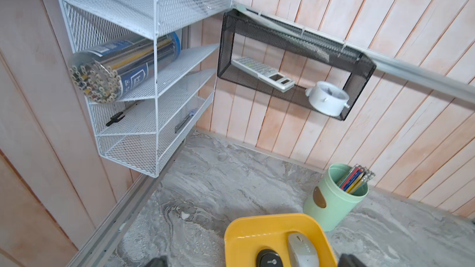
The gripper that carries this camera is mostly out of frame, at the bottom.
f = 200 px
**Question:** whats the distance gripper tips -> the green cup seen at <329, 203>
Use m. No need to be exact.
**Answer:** 0.44

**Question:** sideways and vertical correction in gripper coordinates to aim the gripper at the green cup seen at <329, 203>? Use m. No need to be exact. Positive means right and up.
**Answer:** (0.19, -0.24)

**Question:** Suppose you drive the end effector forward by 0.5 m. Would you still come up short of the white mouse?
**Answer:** No

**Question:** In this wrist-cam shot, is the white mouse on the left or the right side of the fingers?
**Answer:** right

